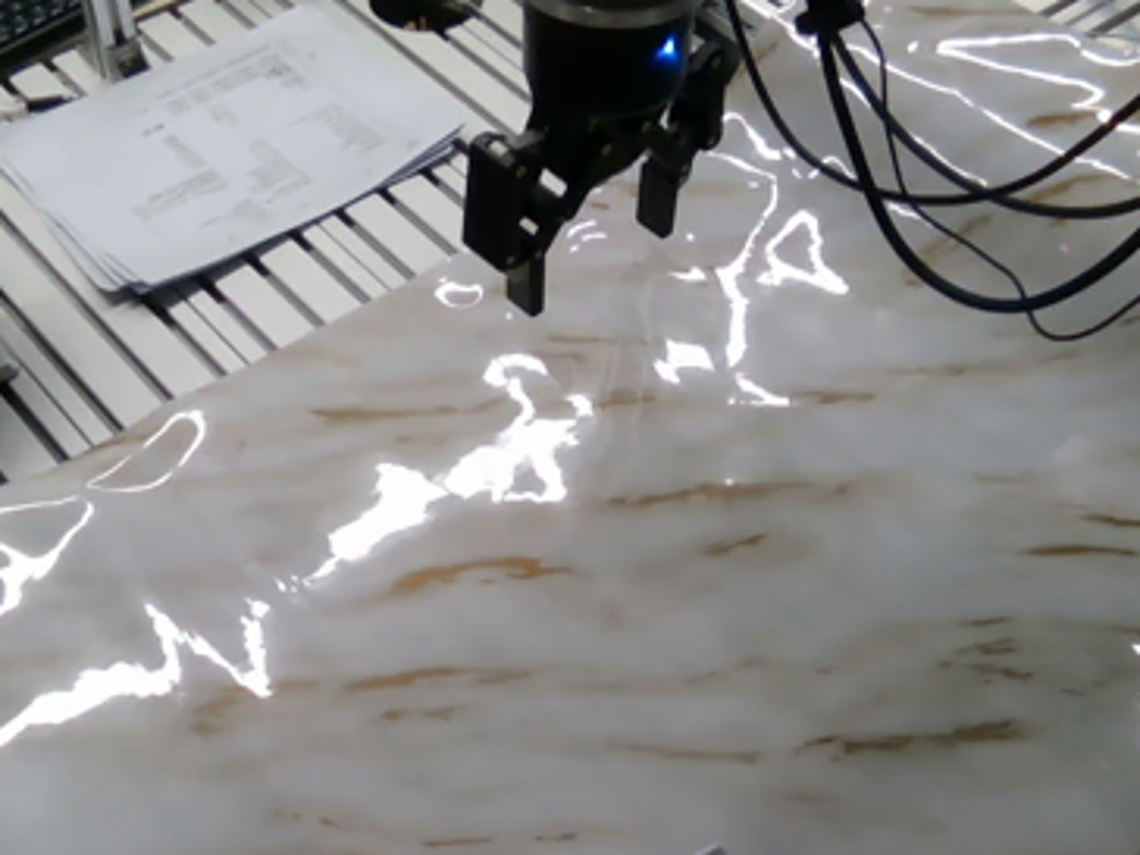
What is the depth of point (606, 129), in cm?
66.4
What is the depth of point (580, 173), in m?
0.67
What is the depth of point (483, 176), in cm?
65.5
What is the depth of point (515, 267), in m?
0.70
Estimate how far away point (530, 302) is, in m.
0.72
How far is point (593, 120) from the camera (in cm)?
65.8
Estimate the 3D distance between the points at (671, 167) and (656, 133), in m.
0.04
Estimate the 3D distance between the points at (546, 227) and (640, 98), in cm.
7.9
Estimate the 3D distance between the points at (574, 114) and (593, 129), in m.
0.02
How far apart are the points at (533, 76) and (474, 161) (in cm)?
4.5
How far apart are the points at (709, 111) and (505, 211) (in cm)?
13.1
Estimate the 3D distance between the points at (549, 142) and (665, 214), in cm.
11.7
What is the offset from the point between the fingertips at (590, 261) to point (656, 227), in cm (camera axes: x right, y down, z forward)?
3.5, -2.1, 1.5
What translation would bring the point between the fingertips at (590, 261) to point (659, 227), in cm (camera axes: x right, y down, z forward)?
3.7, -2.1, 1.3
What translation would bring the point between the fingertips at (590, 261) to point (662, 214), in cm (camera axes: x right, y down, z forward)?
3.8, -2.5, 0.5
